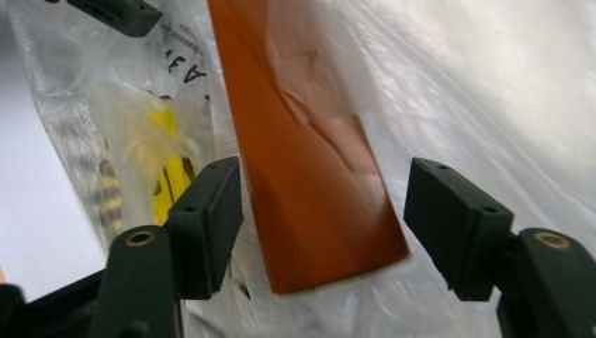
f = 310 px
Q1. Compute the depth of point [166, 292] in camera coordinates. A rough figure will do.
A1. 5 centimetres

Q2. Not the pixel distance, the real one: how far is point [419, 113] from point [155, 19]? A rough figure will do.
A2. 16 centimetres

Q3. Say how far point [34, 320] is from point [41, 231]. A rough figure will do.
A3. 14 centimetres

Q4. depth of point [419, 113]
A rough figure will do.
A4. 18 centimetres

